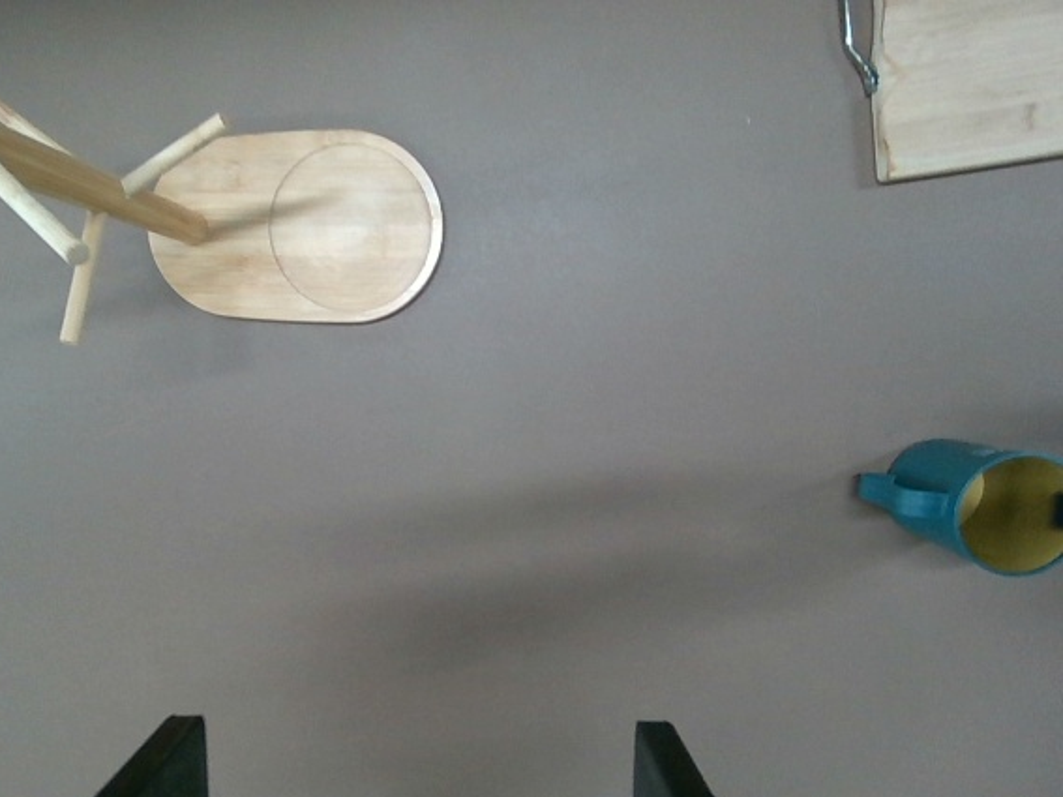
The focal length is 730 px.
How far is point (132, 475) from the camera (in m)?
0.574
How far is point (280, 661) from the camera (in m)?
0.593
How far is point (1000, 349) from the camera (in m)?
0.531
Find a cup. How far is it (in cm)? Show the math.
Pixel: (957, 497)
Edge pixels: (955, 551), (972, 444)
Size in pixels = sqrt((972 - 955)^2 + (551 - 444)^2) = 108 px
Physical size: about 7.5 cm
Depth = focal length * physical size / size in pixels = 730 * 7.5 / 108 = 50.7 cm
